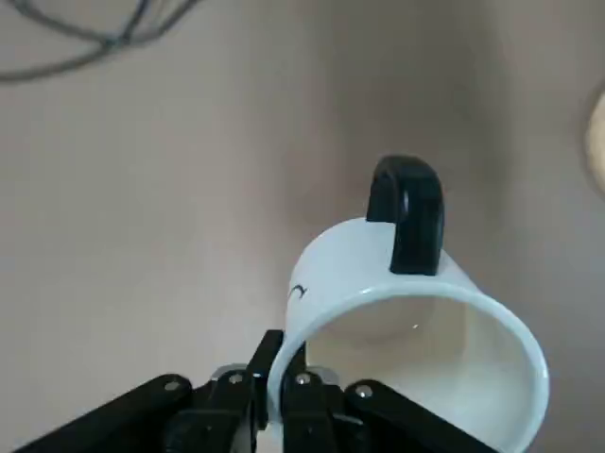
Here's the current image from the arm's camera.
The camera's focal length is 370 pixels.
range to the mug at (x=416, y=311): 197 millimetres.
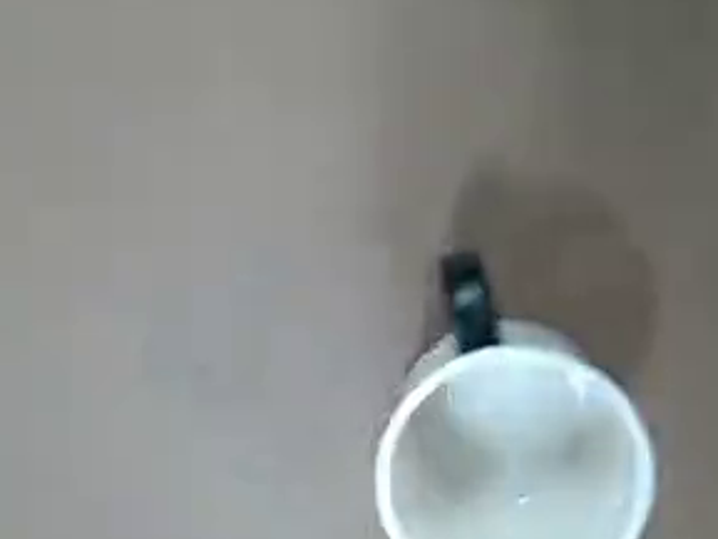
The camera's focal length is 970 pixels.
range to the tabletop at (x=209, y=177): 406 millimetres.
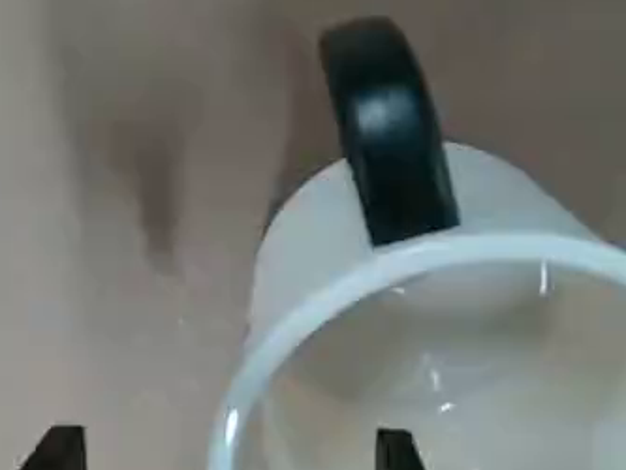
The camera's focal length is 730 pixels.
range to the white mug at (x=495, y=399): 215 millimetres.
